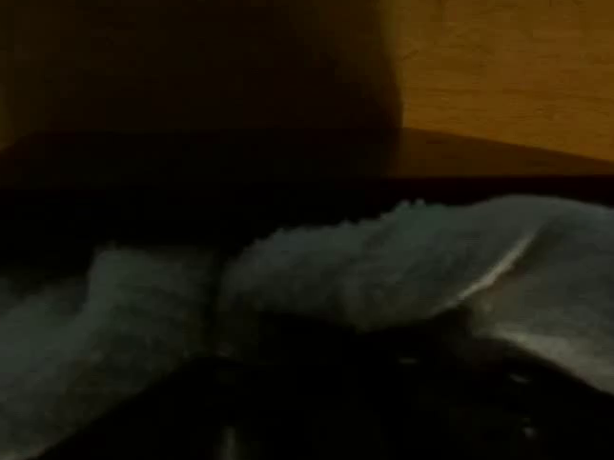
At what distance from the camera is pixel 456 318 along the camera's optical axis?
0.441 feet

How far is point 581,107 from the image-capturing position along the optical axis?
284 mm

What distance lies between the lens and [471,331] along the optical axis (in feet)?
0.439

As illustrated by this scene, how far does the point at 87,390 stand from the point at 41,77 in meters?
0.153

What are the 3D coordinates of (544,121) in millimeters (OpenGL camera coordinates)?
(88, 41, -281)

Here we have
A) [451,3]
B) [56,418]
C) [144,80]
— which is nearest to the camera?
[56,418]

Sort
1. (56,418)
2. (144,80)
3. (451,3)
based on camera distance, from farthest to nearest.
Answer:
(451,3) > (144,80) > (56,418)

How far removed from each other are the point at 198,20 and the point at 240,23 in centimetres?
1.5

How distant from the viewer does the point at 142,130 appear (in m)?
0.246

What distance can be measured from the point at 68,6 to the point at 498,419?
0.196 metres

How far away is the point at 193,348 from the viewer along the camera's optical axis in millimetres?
130

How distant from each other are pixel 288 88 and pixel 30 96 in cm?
9.2

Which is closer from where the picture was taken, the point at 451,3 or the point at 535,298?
the point at 535,298

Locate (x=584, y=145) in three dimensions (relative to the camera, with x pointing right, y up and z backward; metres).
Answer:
(0.105, 0.033, -0.287)

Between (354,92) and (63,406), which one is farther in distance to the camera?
(354,92)

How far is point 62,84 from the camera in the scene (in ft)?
0.776

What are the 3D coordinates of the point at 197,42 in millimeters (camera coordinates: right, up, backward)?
(-39, 67, -245)

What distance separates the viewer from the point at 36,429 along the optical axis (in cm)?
11.4

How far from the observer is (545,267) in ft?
0.428

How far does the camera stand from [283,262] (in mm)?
138

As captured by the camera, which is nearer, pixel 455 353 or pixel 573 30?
pixel 455 353

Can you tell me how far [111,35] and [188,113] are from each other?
38 millimetres

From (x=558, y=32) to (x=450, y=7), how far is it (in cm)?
4.3
